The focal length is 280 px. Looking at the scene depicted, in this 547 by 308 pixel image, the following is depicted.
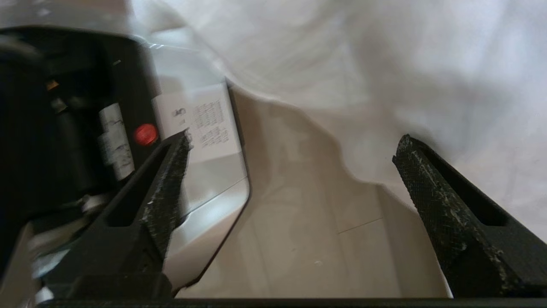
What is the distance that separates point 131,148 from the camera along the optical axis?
0.40m

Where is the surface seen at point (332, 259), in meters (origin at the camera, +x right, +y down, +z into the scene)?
(0.139, 0.246, 0.662)

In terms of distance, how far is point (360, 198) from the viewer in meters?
0.65

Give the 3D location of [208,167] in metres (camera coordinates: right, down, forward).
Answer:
(-0.100, 0.017, 0.423)

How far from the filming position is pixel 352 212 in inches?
26.20

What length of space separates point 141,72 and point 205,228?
0.25 meters

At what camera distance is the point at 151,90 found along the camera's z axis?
0.40 meters

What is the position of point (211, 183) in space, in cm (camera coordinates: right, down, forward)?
(-9.5, 4.1, 42.4)

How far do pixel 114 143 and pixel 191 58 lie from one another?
16.9 cm

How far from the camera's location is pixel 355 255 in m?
0.65

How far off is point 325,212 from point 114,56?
1.699 feet

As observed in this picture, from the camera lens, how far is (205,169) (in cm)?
42.3

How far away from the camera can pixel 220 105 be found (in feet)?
1.39

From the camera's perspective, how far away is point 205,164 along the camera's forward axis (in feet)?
1.39

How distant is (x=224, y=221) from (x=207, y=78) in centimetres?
21.9

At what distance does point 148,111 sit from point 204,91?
85 mm

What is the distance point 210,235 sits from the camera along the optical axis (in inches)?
16.40
